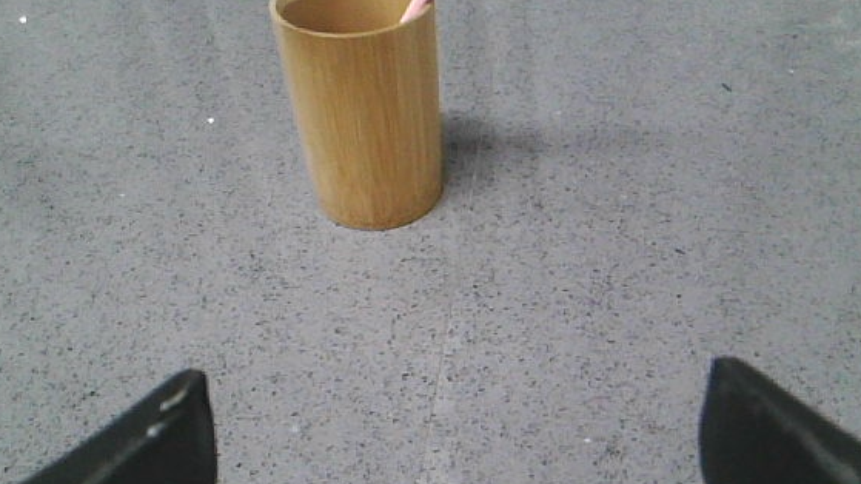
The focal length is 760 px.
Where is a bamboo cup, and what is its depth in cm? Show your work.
Location: (359, 68)
Edges: (295, 111), (436, 79)
Span in pixels = sqrt((436 - 295)**2 + (111 - 79)**2) = 145 px
Physical span ~ 7.5 cm
Distance from the camera = focal length * physical span / span in pixels = 760 * 7.5 / 145 = 39.3 cm
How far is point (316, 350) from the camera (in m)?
0.379
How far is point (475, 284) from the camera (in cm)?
40.8
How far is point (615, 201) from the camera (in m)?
0.455
